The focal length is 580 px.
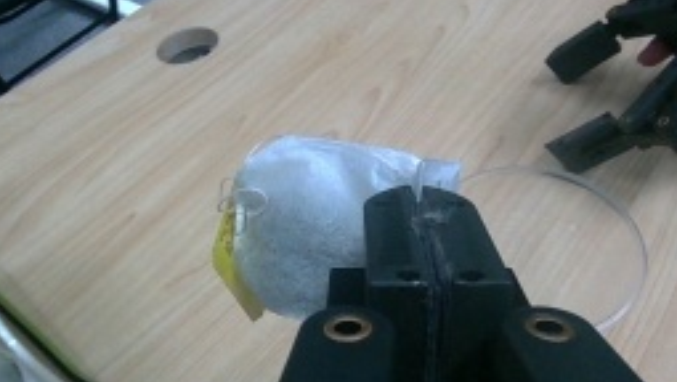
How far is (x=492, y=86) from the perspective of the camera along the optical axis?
15.13 inches

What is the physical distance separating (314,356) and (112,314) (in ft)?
0.868

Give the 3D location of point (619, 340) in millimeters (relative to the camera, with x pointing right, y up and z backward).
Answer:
(128, -68, -253)

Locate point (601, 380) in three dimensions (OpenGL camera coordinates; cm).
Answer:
(3.0, -2.1, -6.2)

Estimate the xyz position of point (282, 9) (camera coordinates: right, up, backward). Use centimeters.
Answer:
(-4.5, 14.9, -48.4)

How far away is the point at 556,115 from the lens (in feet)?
1.170

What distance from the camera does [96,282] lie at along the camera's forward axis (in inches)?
12.52

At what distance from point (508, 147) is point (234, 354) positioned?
19.7 centimetres

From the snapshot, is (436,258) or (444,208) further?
(444,208)

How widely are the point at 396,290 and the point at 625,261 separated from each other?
0.243m

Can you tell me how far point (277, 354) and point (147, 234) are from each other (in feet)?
0.381

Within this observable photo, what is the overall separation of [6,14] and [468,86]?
913mm

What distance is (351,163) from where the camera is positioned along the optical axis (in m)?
0.131

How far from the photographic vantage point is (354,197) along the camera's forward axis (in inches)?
5.00

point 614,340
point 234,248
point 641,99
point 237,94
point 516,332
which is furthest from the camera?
point 237,94

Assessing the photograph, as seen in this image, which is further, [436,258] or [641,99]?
[641,99]

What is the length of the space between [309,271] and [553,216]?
0.214 metres

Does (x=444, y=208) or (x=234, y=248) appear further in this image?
(x=234, y=248)

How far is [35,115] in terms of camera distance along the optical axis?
1.424 feet

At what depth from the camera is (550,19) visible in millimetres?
425

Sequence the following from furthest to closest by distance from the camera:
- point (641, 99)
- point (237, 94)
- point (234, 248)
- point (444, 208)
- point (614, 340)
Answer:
point (237, 94) > point (641, 99) > point (614, 340) > point (234, 248) > point (444, 208)

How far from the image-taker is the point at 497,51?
0.408 meters

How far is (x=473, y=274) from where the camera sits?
82mm
